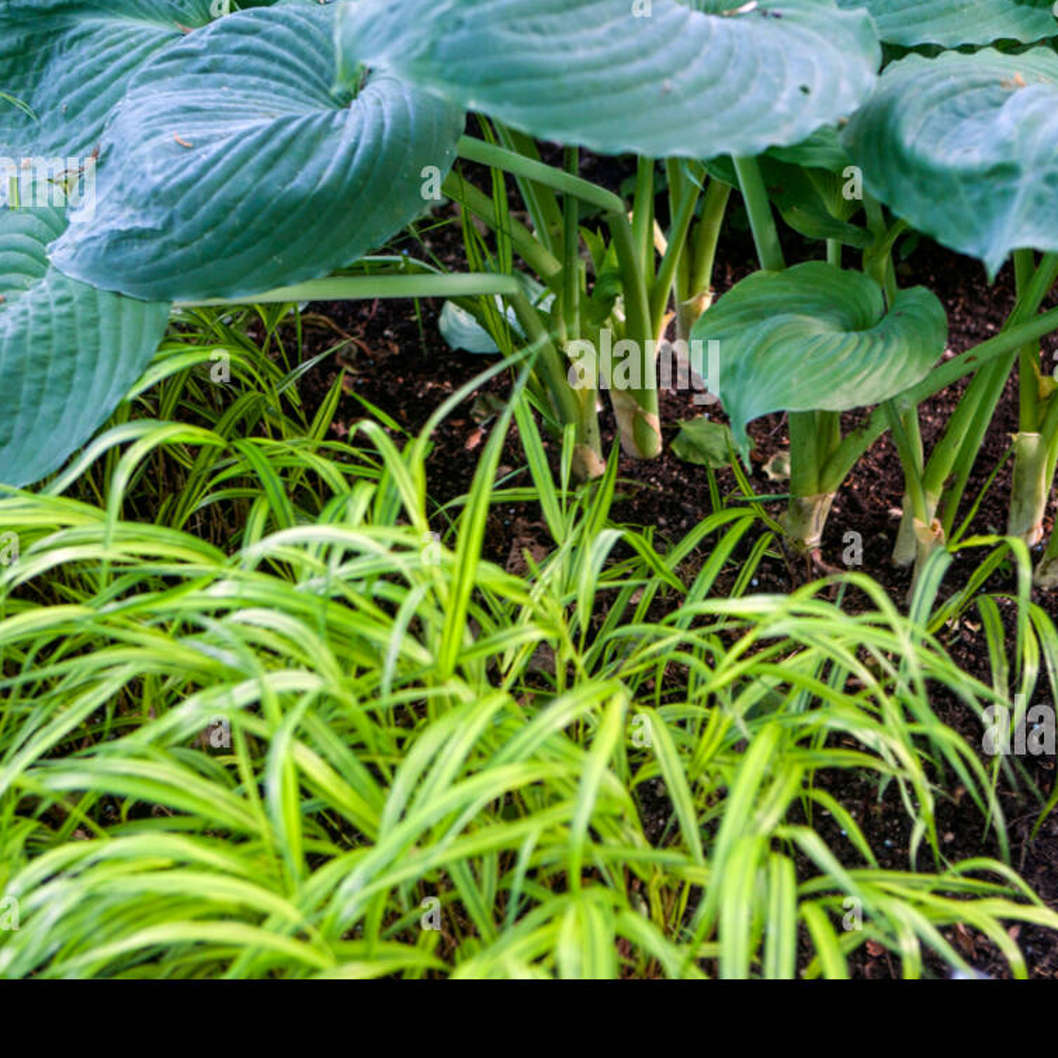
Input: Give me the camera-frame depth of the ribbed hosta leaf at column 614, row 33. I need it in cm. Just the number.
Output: 95.6
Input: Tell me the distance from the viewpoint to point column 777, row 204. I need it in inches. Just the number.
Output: 45.9
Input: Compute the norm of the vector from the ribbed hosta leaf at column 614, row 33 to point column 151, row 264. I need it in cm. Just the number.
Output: 30.0
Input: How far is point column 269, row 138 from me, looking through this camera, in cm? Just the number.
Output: 105.4
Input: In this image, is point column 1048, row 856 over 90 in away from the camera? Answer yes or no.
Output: No.
